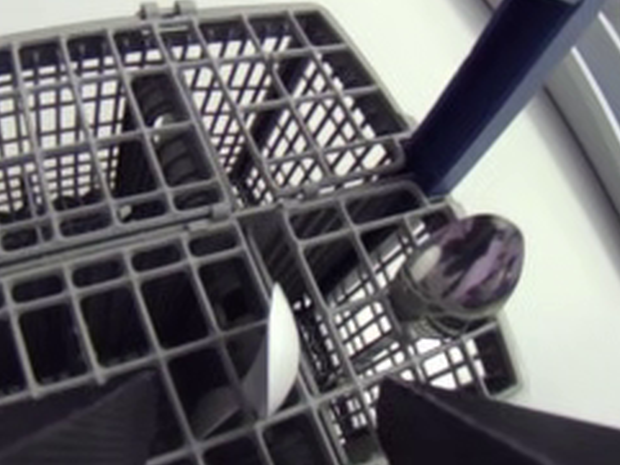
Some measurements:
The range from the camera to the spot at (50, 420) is 66 mm.
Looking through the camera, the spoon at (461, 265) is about 140 mm away.
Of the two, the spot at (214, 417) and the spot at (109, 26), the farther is the spot at (109, 26).
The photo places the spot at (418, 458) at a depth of 89 mm.
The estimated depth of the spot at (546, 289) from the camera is 339 mm.
